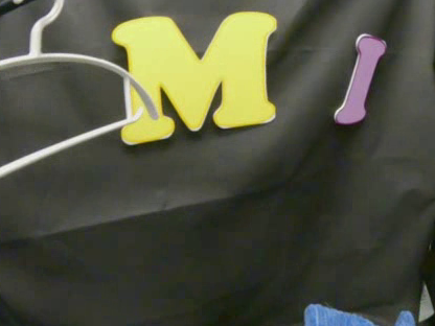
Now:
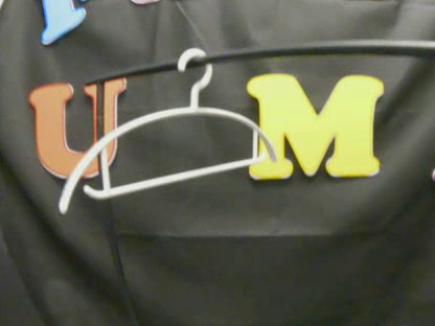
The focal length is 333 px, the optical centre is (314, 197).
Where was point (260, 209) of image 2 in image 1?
[143, 181]
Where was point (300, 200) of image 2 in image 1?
[188, 162]
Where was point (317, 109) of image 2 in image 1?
[199, 52]
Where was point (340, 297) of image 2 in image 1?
[251, 265]
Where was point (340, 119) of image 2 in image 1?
[226, 62]
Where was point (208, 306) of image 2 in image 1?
[105, 306]
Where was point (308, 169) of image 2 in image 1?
[193, 124]
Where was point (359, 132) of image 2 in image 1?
[249, 74]
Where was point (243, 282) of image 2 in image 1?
[141, 269]
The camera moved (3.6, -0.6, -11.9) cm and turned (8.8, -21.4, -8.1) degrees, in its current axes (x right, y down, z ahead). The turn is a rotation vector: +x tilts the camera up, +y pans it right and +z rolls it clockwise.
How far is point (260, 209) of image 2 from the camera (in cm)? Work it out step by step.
Match in image 1: (143, 181)
Lens distortion: too large to triangulate
Estimated depth ≈ 78.4 cm
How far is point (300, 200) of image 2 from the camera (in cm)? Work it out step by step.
Match in image 1: (188, 162)
Lens distortion: too large to triangulate
Estimated depth ≈ 79.5 cm
